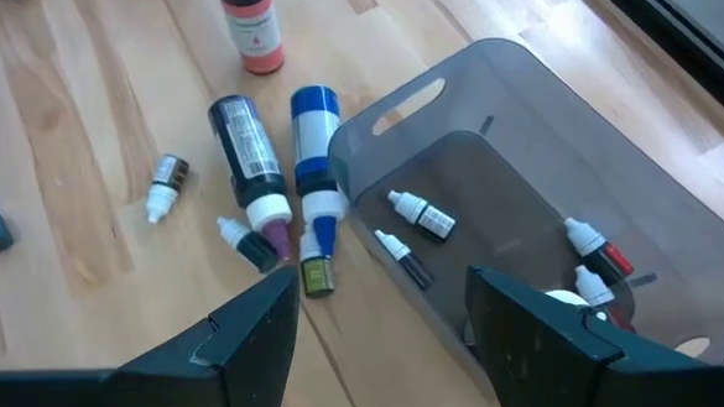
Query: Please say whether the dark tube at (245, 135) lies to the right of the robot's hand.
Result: no
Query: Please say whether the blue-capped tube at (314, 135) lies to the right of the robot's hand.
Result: no
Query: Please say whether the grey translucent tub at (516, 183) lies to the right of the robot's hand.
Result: yes
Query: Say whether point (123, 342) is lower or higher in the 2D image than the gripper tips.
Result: lower
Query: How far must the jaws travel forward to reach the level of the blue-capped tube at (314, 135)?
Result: 17.7 centimetres
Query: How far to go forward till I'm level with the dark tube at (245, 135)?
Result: 17.6 centimetres
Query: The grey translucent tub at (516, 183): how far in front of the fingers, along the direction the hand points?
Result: 18.7 centimetres
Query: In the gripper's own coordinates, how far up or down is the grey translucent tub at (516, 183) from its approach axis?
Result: down 2.2 centimetres
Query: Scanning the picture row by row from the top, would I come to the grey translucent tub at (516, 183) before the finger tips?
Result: yes
